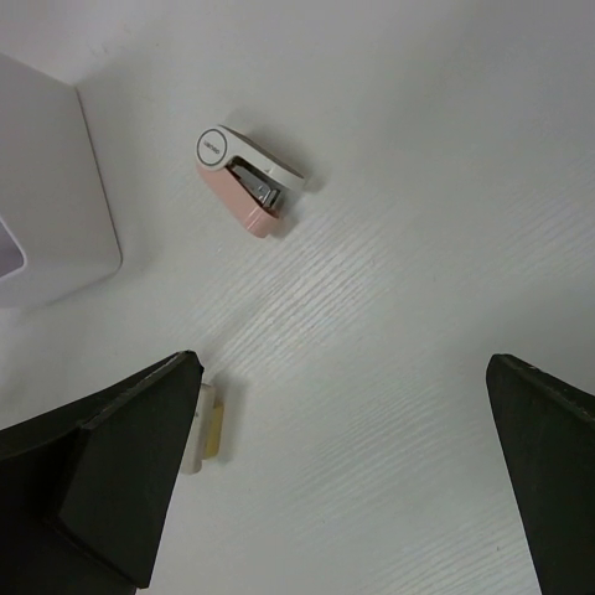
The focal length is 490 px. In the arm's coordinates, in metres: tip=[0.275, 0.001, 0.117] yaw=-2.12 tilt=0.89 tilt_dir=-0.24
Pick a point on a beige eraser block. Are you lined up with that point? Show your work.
Beige eraser block: at (207, 427)
Spot straight below the gripper: (422, 330)
Gap right in the picture ≈ -0.126 m
Gap up in the picture ≈ -0.060 m
Picture right, in the arm's axes = (cos(yaw), sin(yaw)) = (cos(-2.12), sin(-2.12)) = (-0.522, -0.853)
Picture up, in the arm's axes = (-sin(yaw), cos(yaw)) = (0.853, -0.522)
Move = gap right · picture right + gap up · picture up = -0.126 · (-0.522, -0.853) + (-0.060) · (0.853, -0.522) = (0.015, 0.139) m
New position = tip + move = (0.275, 0.001) + (0.015, 0.139) = (0.290, 0.140) m
Distance to move = √(0.015² + 0.139²) = 0.140 m
Lined up (within 0.02 m)? 0.140 ≥ 0.02, so no
